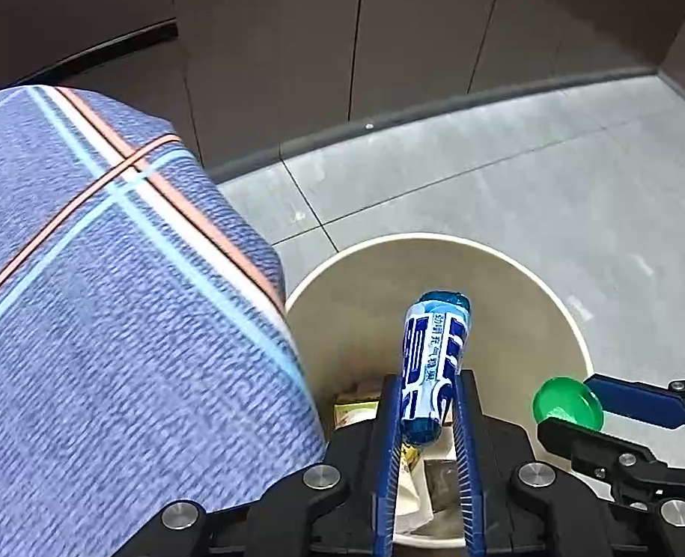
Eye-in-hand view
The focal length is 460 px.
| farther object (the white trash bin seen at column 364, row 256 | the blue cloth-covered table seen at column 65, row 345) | the white trash bin |
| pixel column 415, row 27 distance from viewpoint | 33.4 inches |
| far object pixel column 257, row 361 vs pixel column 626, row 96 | pixel column 626, row 96 |
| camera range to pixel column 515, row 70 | 43.1 inches |
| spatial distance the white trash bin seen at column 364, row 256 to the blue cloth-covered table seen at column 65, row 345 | 7.6 inches |
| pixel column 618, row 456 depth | 5.7 inches |
